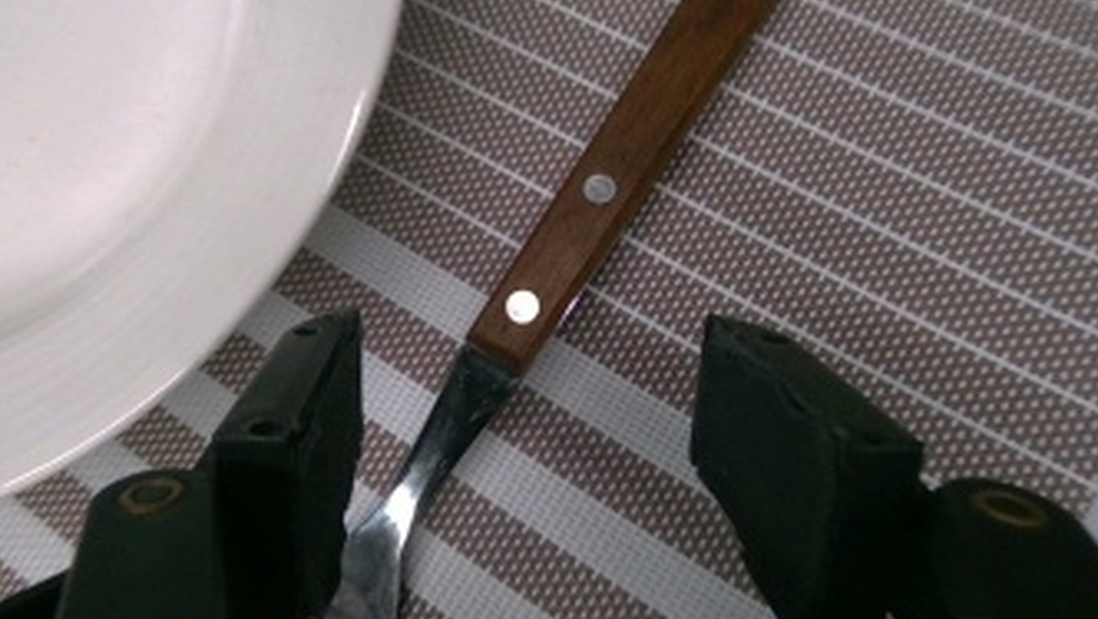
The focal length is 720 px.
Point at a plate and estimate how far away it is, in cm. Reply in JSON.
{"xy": [67, 91], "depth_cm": 16.6}
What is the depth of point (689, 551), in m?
0.14
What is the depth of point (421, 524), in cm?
14.3
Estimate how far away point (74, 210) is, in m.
0.16
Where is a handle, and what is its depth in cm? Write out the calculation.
Pixel: (729, 1)
Edges: (595, 133), (659, 174)
Size in the image = √((659 − 595)² + (174 − 133)²) = 76 px
True size ≈ 1.5 cm
Depth = focal length × true size ÷ size in the image = 720 × 1.5 ÷ 76 = 14.2 cm
